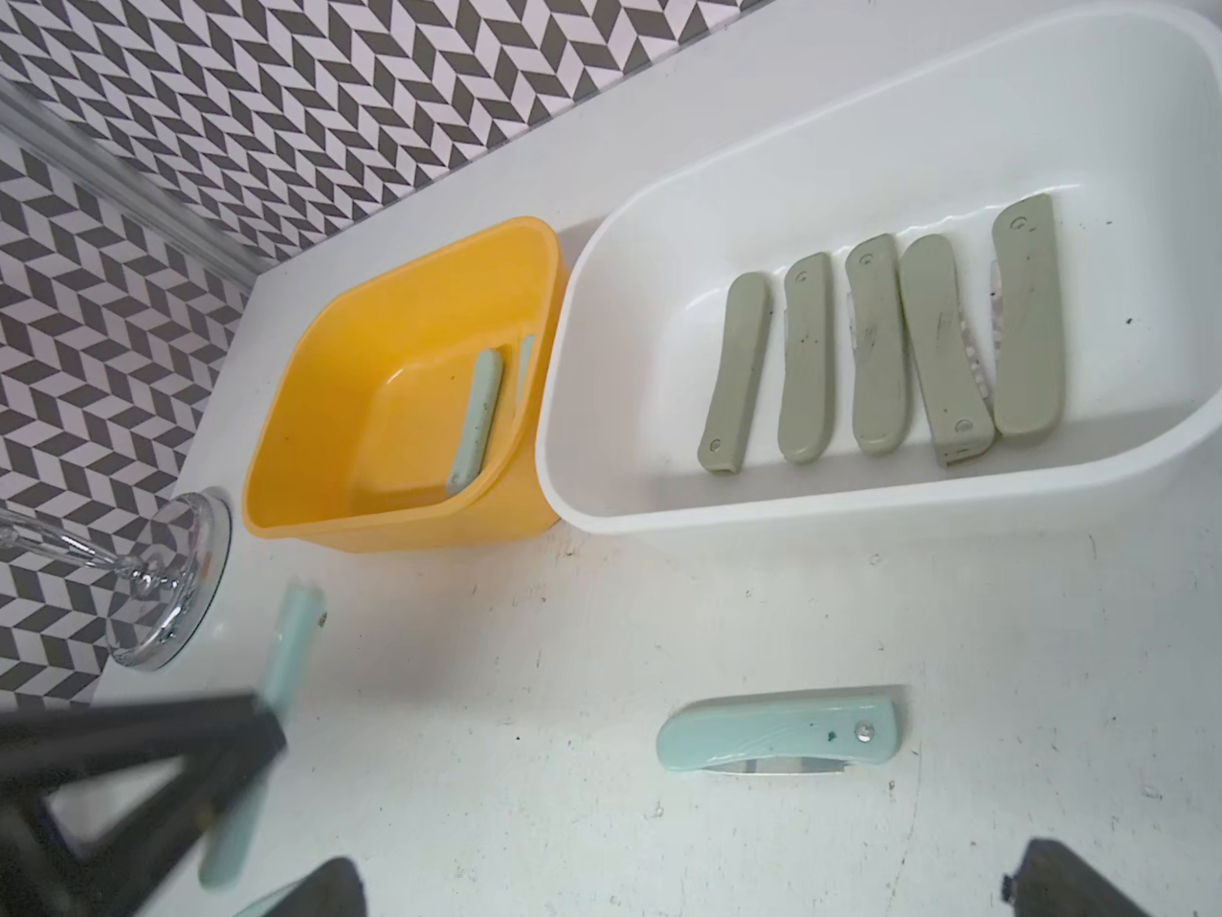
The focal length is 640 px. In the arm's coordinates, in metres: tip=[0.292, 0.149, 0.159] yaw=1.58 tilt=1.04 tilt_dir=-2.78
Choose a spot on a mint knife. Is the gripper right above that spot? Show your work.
Mint knife: at (777, 736)
Going straight down, the gripper lands at: (879, 884)
Gap right in the image ≈ -0.029 m
Gap up in the image ≈ 0.045 m
Image right, in the arm's axes = (cos(yaw), sin(yaw)) = (cos(1.58), sin(1.58)) = (-0.009, 1.000)
Image up, in the arm's axes = (-sin(yaw), cos(yaw)) = (-1.000, -0.009)
Move = gap right * image right + gap up * image up = -0.029 * (-0.009, 1.000) + 0.045 * (-1.000, -0.009) = (-0.045, -0.029) m
Goal = tip + move = (0.292, 0.149) + (-0.045, -0.029) = (0.247, 0.120) m
Length of the move = sqrt((-0.045)^2 + (-0.029)^2) = 0.054 m
Lined up (within 0.02 m)? 0.054 >= 0.02, so no
